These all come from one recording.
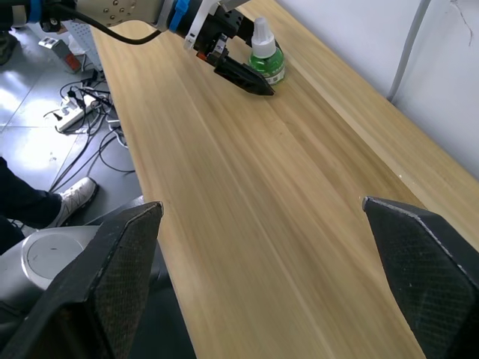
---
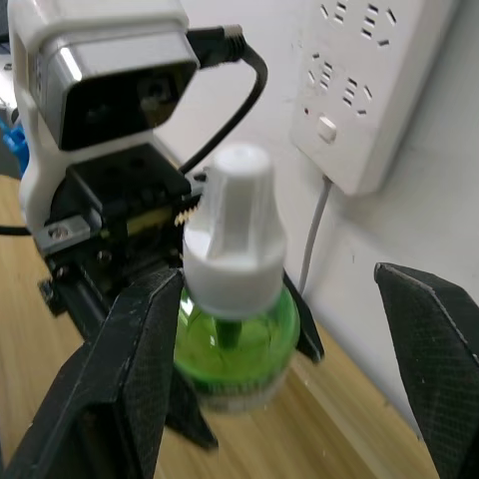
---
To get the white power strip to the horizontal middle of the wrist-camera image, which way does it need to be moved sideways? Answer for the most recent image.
left

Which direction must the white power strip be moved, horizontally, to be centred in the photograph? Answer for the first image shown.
right

